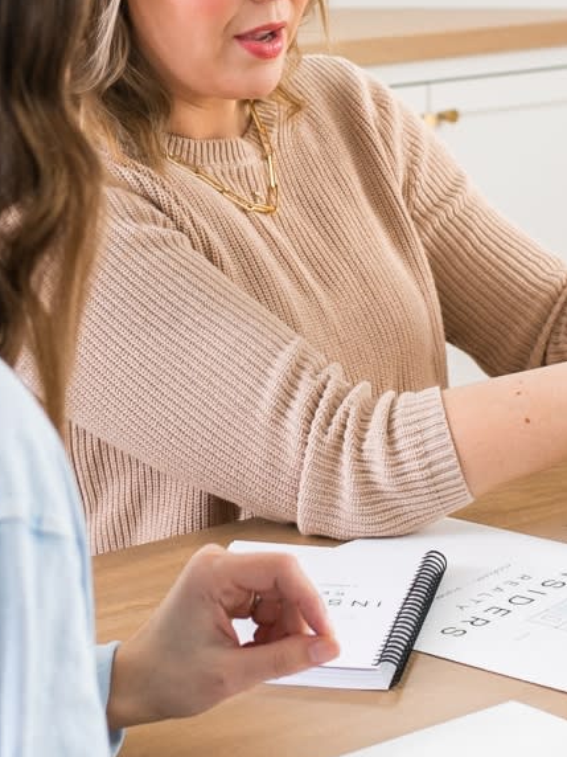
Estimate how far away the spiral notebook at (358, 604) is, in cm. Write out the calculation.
Edges: (288, 553), (445, 555)
Real size ≈ 9.6 cm
Size in pixels = √((445 - 288)² + (555 - 553)²) = 157 px
Focal length ≈ 2300 px
Distance from the camera = focal length × real size / size in pixels = 2300 × 9.6 / 157 = 140.6 cm
